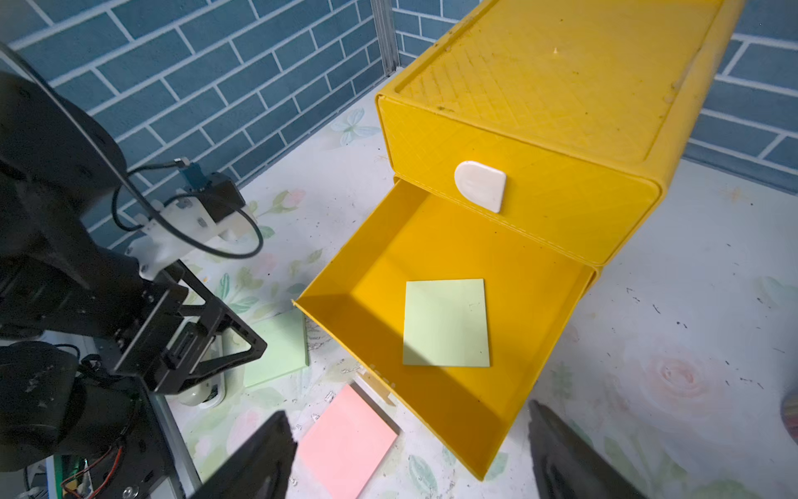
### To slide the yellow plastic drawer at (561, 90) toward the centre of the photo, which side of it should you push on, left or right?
right

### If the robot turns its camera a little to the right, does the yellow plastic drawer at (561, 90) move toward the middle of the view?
yes

